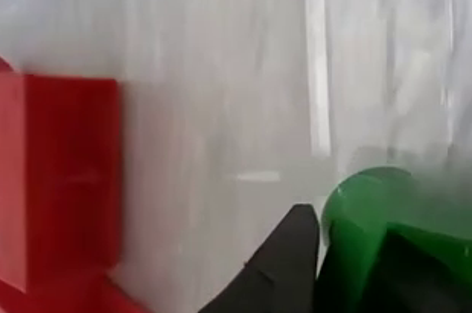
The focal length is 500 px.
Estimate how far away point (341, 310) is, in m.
0.09
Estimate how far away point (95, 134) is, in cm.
15.9
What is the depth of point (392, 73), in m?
0.12
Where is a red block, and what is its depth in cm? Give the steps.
Location: (49, 116)
Edge pixels: (50, 76), (50, 281)
Apparent size = 281 - 76 = 205 px
Physical size ≈ 6.3 cm
Distance = focal length × physical size / apparent size = 500 × 6.3 / 205 = 15.4 cm
